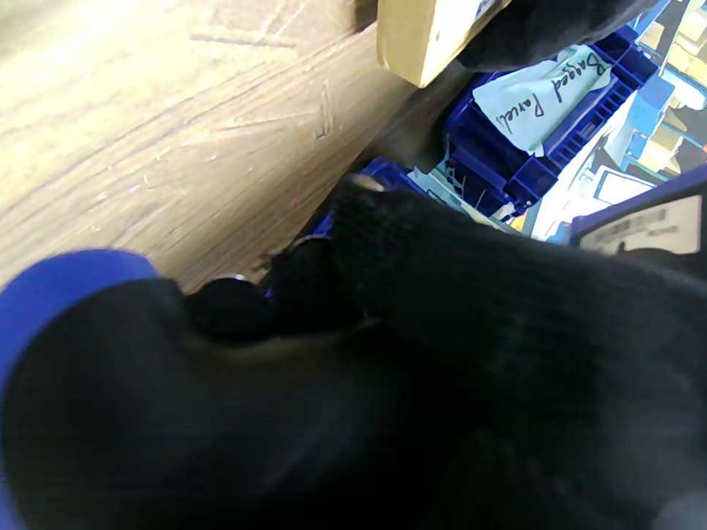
Seen from the camera, the spot at (157, 39) lies at a depth of 5.0 inches.
Between the spot at (537, 174) and the spot at (642, 175), the one that lies farther from the camera is the spot at (642, 175).
Measured point to point, the spot at (642, 175) and the labelled crate at (529, 140) are 18.7 inches apart.
The labelled crate at (529, 140) appears at a camera distance of 16.2 inches.
The range from the camera to the spot at (422, 156) is 20.1 inches.
